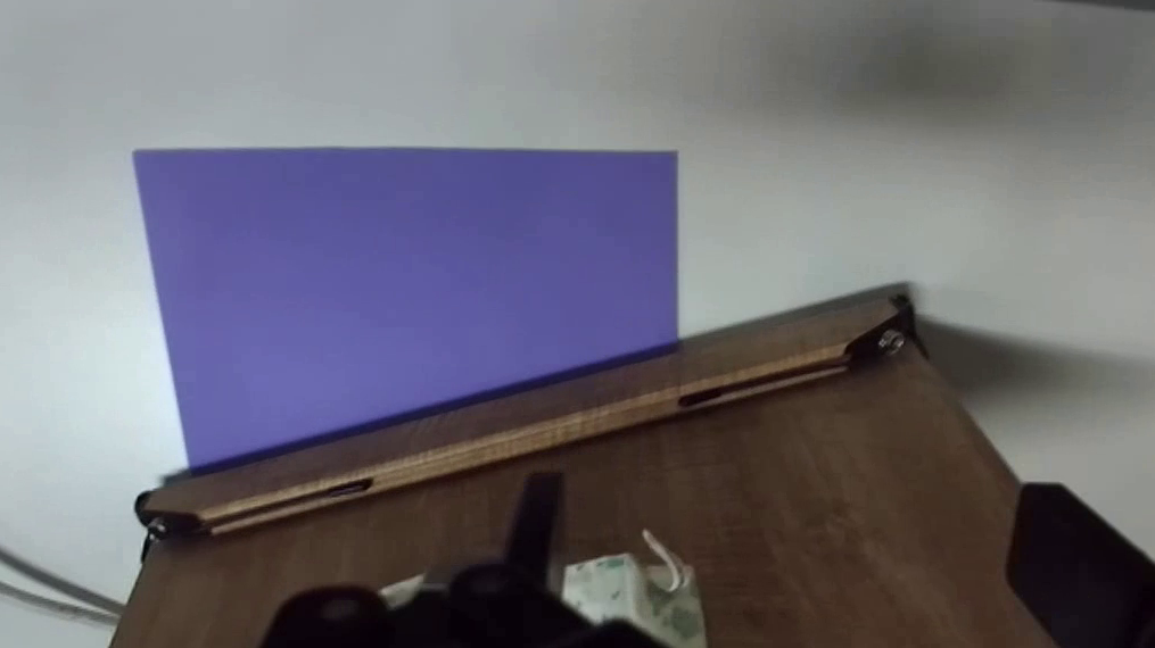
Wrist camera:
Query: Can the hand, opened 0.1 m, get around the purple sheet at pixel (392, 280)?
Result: no
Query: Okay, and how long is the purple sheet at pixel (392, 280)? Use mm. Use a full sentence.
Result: The overall length of the purple sheet at pixel (392, 280) works out to 258 mm.
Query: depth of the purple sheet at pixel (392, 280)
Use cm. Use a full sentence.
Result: From where the picture was taken, the purple sheet at pixel (392, 280) is about 42.0 cm away.
